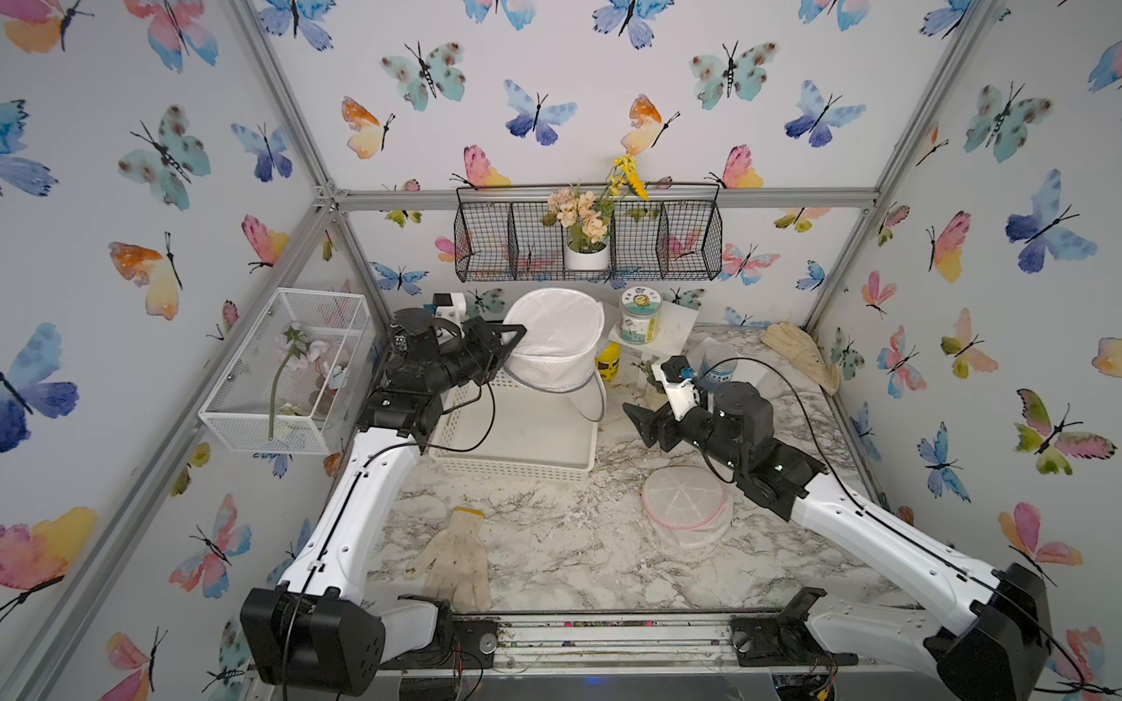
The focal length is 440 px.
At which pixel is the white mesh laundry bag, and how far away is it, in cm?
(691, 507), 84.7 cm
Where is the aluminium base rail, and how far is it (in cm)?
(529, 644), 76.1 cm
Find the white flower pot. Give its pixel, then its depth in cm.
(598, 260), 92.9 cm
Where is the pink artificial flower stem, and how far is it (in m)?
(293, 347), 0.758 m
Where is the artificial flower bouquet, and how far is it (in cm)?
(585, 217), 82.5 cm
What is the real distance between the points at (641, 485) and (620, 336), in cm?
31.9
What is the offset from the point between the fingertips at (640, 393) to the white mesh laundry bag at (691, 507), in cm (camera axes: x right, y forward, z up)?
11.4, 10.6, -22.5
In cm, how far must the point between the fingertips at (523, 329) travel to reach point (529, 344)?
3.0
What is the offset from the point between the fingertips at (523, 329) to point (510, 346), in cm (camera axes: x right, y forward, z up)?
-1.4, -4.6, -3.1
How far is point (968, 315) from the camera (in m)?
0.754
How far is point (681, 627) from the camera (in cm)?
77.8
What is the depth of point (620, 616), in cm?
78.6
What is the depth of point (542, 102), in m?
0.840
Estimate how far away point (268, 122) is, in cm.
79.8
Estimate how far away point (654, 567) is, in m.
0.838
